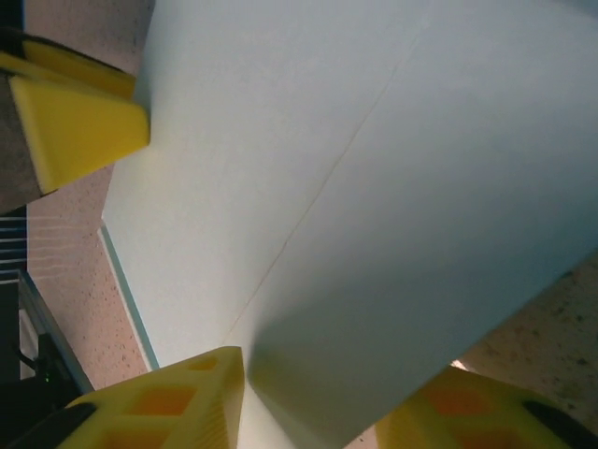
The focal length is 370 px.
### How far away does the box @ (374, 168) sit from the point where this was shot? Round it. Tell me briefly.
The camera is separated from the box @ (374, 168) by 3 in.

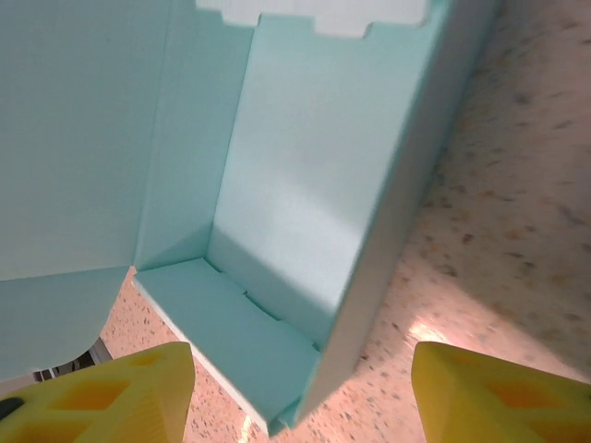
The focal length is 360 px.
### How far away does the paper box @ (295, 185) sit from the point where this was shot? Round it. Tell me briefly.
The camera is separated from the paper box @ (295, 185) by 6 in.

